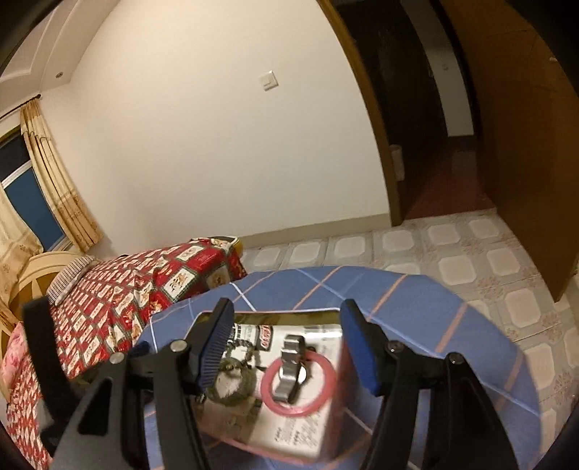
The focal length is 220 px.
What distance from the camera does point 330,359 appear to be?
0.679 ft

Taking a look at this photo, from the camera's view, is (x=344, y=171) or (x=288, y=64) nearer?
(x=288, y=64)

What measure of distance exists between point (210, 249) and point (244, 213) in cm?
98.3

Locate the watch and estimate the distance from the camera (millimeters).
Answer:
(289,365), 199 millimeters

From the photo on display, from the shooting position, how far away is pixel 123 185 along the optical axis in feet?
5.484

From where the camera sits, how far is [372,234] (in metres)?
1.318

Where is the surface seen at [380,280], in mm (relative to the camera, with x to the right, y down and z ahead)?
(123, 41, 258)

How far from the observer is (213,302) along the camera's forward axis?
35.9 cm

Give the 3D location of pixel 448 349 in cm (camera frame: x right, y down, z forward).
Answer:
(15.6, 9.7, 14.9)

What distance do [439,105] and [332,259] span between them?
7.777 feet

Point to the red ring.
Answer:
(318, 398)

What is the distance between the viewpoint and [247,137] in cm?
119.3

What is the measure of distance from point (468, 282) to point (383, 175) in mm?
735

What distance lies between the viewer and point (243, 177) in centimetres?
136.7

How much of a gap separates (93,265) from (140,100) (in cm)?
136.1

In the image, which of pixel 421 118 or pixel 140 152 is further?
pixel 421 118

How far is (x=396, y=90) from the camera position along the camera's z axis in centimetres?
181.4

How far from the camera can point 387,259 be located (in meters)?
1.103

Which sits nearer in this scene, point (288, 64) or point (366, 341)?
point (366, 341)
